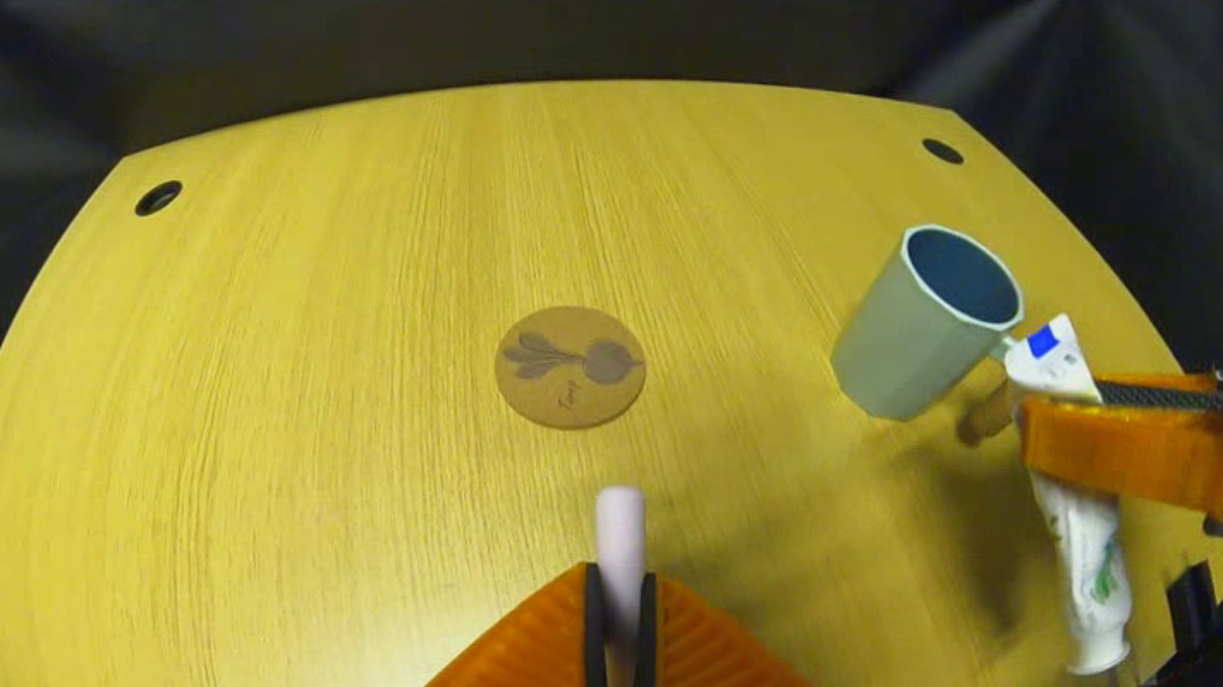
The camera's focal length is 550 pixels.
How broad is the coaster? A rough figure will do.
Looks like 7 cm.
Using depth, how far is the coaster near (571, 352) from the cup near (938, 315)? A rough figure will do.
About 16 cm, straight-line.
